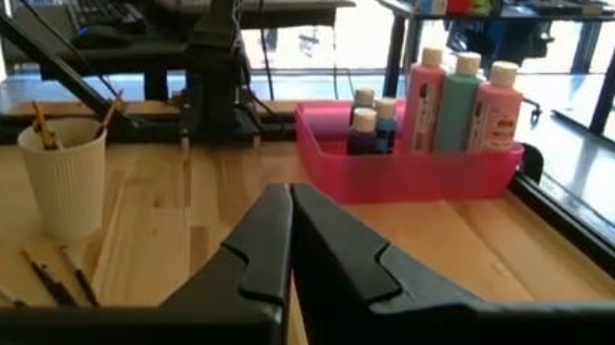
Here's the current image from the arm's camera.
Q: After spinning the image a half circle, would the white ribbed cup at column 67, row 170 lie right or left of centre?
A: right
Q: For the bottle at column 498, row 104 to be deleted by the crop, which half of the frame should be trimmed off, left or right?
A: right
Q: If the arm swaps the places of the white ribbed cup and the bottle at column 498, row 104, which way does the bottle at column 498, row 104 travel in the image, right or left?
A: left
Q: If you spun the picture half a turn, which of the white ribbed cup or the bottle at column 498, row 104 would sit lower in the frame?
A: the bottle
